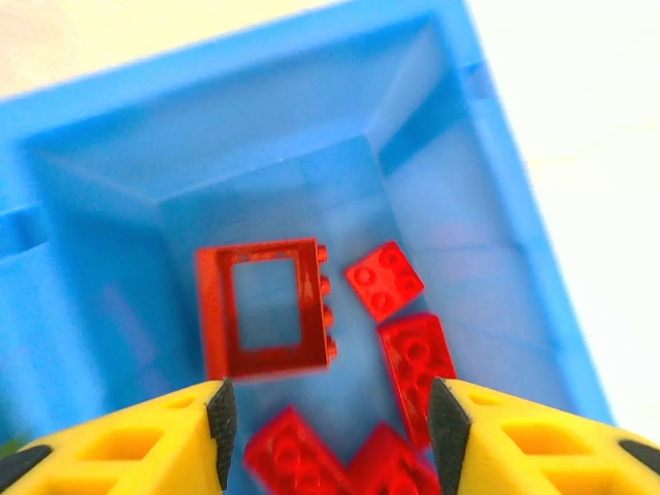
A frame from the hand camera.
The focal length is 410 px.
(1) Would the spot at x=133, y=43 be farther from the viewpoint than the bright blue two-compartment plastic bin near x=485, y=175?
Solution: yes
(2) Depth estimate for the spot at x=375, y=85, please. Round it.
Solution: about 17 centimeters
(3) Distance, the spot at x=374, y=252 to the bright blue two-compartment plastic bin near x=485, y=175? Round it.
Solution: about 9 centimeters
